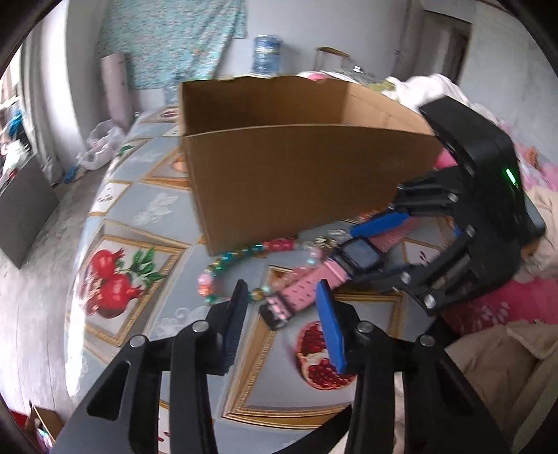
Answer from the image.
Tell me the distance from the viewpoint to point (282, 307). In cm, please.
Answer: 14.5 centimetres
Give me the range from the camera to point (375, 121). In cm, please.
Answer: 29.0 centimetres
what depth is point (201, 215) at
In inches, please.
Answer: 5.4 inches
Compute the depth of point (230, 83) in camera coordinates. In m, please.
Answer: 0.246 metres
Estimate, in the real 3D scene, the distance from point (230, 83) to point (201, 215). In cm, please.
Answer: 23.2 centimetres
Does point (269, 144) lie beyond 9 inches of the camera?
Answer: nope
